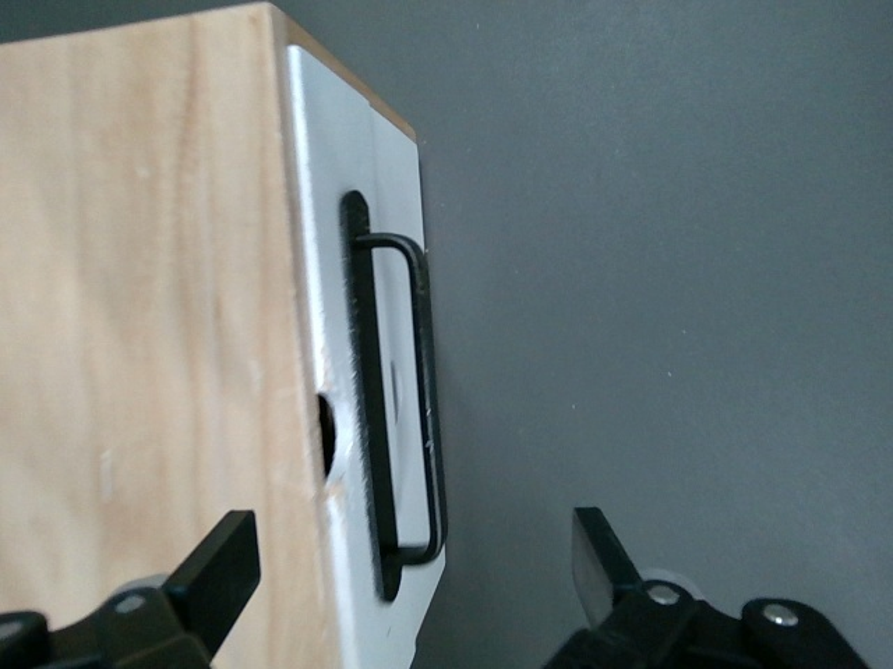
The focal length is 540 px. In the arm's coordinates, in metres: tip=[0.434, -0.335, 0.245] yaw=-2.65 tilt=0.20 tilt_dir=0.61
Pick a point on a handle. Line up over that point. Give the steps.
Handle: pixel (395, 556)
Going straight down, the gripper lands at: (504, 384)
Gap right in the picture ≈ -0.040 m
Gap up in the picture ≈ -0.060 m
Picture right, in the arm's axes = (cos(yaw), sin(yaw)) = (cos(-2.65), sin(-2.65)) = (-0.882, -0.472)
Picture up, in the arm's axes = (-sin(yaw), cos(yaw)) = (0.472, -0.882)
Move = gap right × picture right + gap up × picture up = -0.040 × (-0.882, -0.472) + (-0.060) × (0.472, -0.882) = (0.007, 0.072) m
Goal = tip + move = (0.434, -0.335) + (0.007, 0.072) = (0.441, -0.263) m
Distance to move = √(0.007² + 0.072²) = 0.072 m
Lined up already (within 0.02 m)? 0.072 ≥ 0.02, so no
